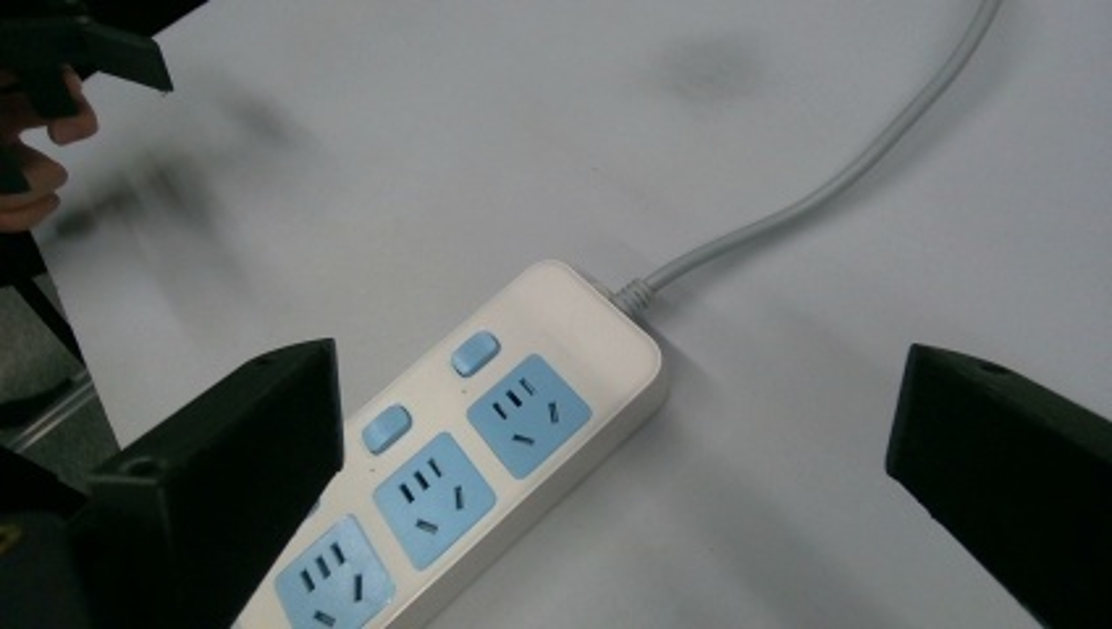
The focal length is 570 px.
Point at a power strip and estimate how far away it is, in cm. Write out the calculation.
Location: (515, 404)
Opposite edges: (372, 402), (505, 547)
Size in the image = √((505 - 372)² + (547 - 402)²) = 197 px
True size ≈ 7.3 cm
Depth = focal length · true size / size in the image = 570 · 7.3 / 197 = 21.1 cm
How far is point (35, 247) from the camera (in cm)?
38.0
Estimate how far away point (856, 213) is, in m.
0.237
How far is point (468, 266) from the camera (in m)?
0.275
